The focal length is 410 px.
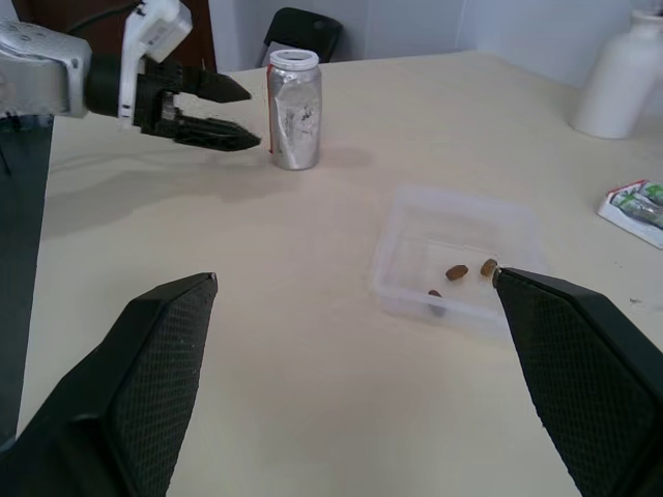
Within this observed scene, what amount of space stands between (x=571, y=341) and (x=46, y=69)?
358 millimetres

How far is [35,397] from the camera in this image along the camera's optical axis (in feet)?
0.743

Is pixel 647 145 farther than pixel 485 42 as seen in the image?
No

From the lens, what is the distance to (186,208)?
1.214ft

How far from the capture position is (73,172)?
1.346 ft

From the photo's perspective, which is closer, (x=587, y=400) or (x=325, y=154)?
(x=587, y=400)

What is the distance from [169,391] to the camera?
0.072m

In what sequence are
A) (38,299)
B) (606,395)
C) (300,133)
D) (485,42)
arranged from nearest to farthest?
(606,395)
(38,299)
(300,133)
(485,42)

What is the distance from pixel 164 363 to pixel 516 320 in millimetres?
74

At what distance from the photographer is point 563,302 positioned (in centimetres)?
7.5

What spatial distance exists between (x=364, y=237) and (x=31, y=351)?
0.246 m

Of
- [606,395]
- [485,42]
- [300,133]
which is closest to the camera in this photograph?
[606,395]

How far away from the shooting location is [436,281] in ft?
1.007

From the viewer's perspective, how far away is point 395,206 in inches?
13.74

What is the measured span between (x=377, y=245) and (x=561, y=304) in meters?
0.265

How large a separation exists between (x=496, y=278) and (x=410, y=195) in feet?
0.867

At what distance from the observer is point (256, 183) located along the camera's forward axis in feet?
1.336

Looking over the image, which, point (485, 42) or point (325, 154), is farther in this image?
point (485, 42)

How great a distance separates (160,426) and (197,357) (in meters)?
0.020

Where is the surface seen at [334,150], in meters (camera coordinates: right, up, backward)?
(0.006, 0.111, -0.469)

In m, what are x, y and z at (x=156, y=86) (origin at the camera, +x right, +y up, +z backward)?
(-0.135, 0.127, -0.320)

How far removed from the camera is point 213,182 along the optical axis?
0.406 metres

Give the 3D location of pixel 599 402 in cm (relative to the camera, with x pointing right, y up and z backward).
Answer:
(4.3, -2.5, -6.5)
